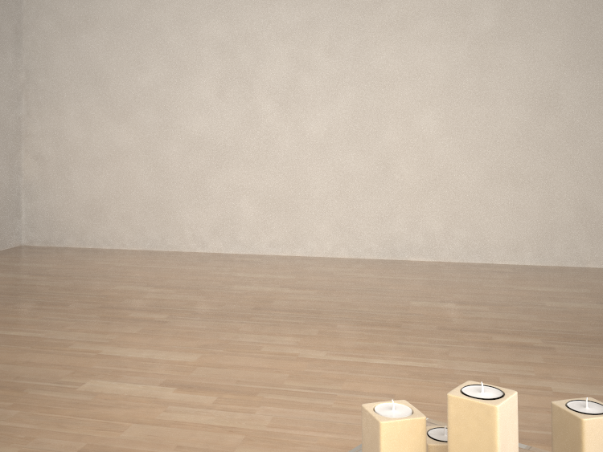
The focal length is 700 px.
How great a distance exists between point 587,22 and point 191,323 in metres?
2.92

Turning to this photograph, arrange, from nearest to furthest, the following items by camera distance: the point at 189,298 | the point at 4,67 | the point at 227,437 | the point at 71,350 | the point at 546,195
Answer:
the point at 227,437 → the point at 71,350 → the point at 189,298 → the point at 546,195 → the point at 4,67

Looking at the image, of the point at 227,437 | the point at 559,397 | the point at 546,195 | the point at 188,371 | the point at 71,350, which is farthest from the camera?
the point at 546,195

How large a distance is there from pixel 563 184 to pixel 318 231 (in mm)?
1514

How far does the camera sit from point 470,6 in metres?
4.27

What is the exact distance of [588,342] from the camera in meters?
2.76

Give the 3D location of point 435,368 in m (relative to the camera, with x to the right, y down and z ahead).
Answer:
(0.44, 0.46, 2.43)

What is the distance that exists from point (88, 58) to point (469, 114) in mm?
2651

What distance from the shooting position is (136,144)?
4849mm

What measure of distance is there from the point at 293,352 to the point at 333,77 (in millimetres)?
2380

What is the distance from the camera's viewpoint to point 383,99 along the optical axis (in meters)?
4.45

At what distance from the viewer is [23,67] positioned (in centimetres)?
497

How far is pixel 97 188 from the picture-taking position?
4.95 metres

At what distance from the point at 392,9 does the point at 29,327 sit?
2864mm

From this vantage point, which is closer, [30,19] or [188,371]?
[188,371]

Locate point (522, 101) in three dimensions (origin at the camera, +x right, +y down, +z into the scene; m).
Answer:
(1.34, -0.76, 4.28)

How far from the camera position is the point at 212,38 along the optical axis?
15.2 feet

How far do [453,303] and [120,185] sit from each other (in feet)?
8.44

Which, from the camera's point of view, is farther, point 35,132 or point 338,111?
point 35,132

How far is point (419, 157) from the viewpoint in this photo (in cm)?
445

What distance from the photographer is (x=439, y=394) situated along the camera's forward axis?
7.21 feet

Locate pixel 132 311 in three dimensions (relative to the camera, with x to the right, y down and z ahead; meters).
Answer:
(-0.75, 0.37, 3.16)

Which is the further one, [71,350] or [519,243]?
[519,243]
